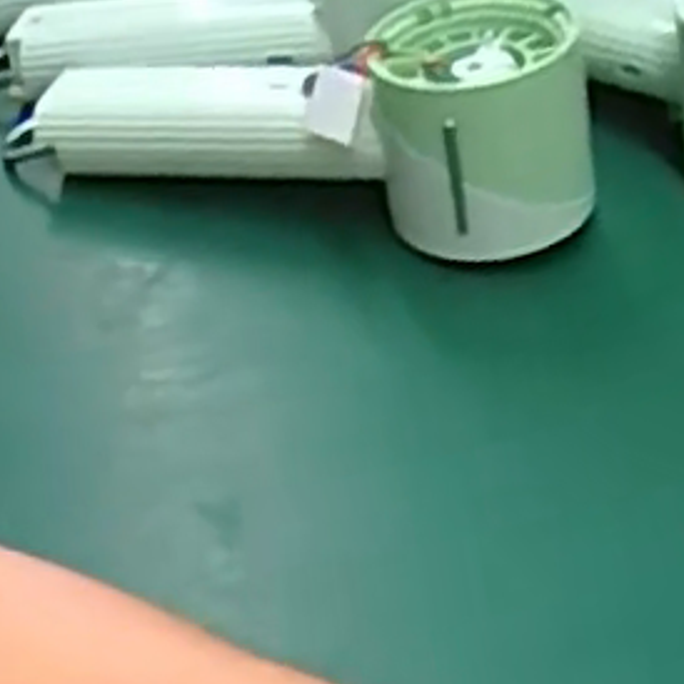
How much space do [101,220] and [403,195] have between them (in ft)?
0.35

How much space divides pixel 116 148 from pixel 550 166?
5.50 inches

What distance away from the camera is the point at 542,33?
1.472ft

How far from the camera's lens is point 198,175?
1.614 ft

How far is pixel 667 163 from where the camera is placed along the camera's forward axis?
0.49 meters

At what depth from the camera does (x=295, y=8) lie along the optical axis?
0.52 metres

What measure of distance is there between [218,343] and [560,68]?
0.12 metres

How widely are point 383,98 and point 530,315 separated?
0.08 meters

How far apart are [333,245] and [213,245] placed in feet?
0.13

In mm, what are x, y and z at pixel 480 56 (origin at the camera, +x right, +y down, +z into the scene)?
(41, -85, 452)

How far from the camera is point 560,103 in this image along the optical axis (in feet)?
1.42

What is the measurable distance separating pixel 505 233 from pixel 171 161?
111 mm

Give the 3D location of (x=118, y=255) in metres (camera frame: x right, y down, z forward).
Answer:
(-0.072, -0.028, 0.488)

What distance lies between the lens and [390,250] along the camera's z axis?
1.548 ft

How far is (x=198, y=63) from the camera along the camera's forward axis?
1.652 feet

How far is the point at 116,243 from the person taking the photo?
49.6 centimetres

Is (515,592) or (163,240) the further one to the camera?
(163,240)

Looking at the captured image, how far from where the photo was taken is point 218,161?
0.48 m

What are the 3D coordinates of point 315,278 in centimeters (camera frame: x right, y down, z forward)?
(-0.8, -1.9, 46.5)

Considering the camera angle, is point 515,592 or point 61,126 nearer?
point 515,592

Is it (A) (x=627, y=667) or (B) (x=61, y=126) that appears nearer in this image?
(A) (x=627, y=667)
